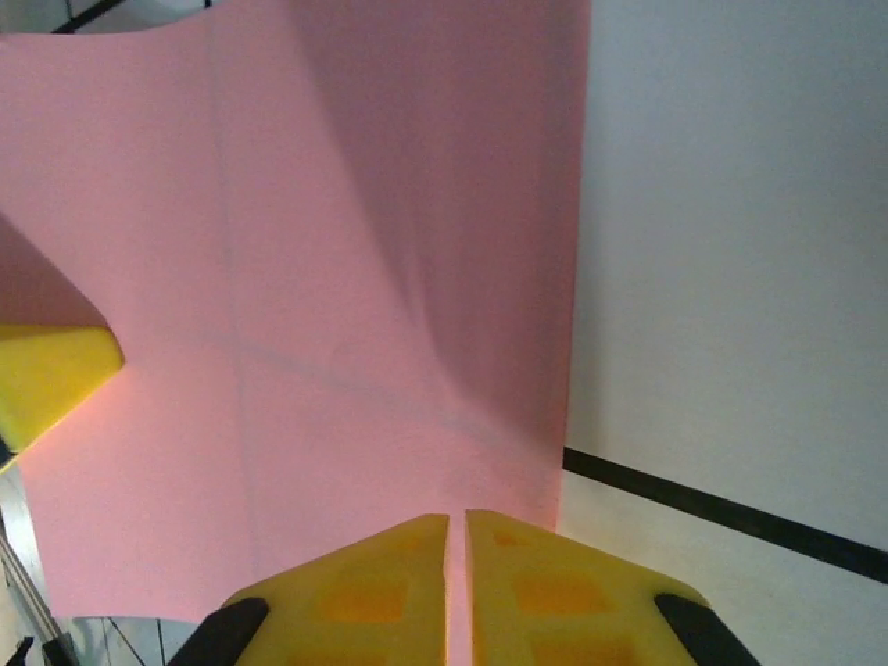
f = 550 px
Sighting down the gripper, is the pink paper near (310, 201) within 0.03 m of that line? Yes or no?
no
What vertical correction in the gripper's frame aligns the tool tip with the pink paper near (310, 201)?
up by 0.045 m
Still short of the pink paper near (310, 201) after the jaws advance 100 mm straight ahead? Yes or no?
no
